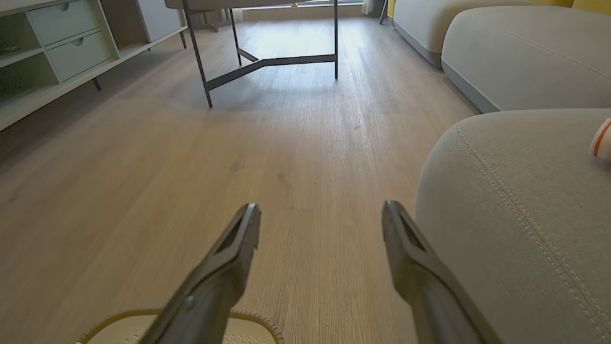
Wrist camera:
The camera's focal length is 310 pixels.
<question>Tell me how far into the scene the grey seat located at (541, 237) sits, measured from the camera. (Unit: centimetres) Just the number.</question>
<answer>26.9</answer>
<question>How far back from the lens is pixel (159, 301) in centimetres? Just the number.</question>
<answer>65.4</answer>
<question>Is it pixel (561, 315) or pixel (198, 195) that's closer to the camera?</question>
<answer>pixel (561, 315)</answer>
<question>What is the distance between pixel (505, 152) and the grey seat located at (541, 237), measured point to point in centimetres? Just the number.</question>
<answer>13.4</answer>
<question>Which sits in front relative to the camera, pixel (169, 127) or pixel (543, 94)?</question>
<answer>pixel (543, 94)</answer>
